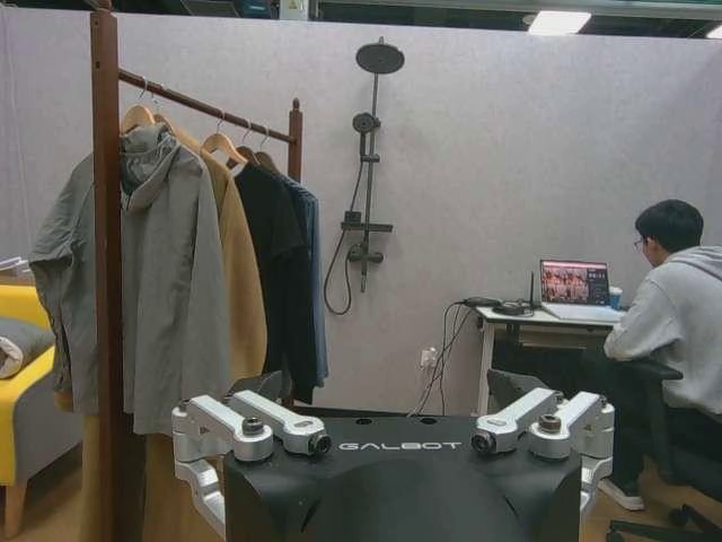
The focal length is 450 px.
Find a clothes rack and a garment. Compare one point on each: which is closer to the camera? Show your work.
Clothes rack: pixel (116, 424), depth ≈ 101.5 cm
Garment: pixel (282, 253), depth ≈ 123.2 cm
Comparison: 101.5 < 123.2
Closer: clothes rack
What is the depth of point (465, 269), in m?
2.462
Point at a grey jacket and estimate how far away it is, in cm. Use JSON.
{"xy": [176, 356], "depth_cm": 97.5}
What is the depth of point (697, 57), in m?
2.312
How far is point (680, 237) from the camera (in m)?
1.552
